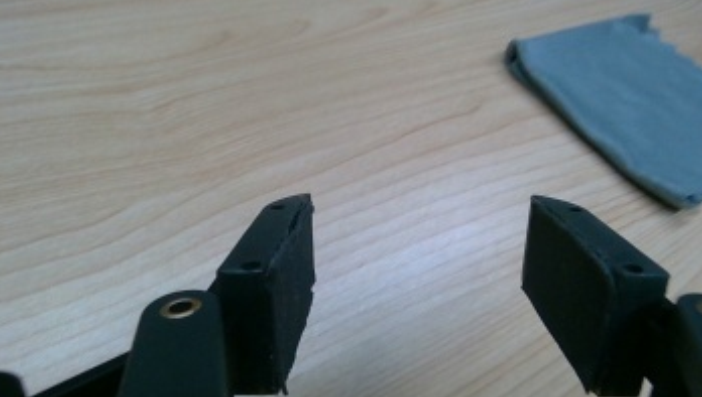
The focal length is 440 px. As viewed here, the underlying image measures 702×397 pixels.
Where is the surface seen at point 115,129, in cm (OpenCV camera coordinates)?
(-9.3, -2.7, 17.9)

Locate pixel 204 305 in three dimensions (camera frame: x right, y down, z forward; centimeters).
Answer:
(-2.3, 1.7, 6.9)

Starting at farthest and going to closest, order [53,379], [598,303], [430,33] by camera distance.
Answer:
[430,33], [53,379], [598,303]

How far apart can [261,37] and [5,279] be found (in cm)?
15.3

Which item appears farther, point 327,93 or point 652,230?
point 327,93

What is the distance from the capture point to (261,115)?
0.630 feet

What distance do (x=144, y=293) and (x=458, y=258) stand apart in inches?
4.07

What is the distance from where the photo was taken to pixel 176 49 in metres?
0.216

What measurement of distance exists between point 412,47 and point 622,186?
0.127m

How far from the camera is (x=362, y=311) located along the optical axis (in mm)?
139

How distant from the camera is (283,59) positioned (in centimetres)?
21.9

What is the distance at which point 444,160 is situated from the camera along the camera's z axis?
185 mm

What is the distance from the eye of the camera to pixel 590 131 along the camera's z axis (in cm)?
20.3

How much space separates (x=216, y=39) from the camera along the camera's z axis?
22.5 cm

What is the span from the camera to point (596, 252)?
0.237 feet

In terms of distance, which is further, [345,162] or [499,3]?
[499,3]

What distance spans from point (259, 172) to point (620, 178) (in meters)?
0.156

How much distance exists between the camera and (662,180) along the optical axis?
185mm

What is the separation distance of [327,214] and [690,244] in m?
0.146

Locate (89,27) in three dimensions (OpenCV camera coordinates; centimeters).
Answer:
(-12.7, -8.3, 22.0)

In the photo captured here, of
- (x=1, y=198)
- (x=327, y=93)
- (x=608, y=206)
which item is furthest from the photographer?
(x=327, y=93)

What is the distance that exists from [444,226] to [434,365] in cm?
5.3

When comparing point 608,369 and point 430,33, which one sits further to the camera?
point 430,33
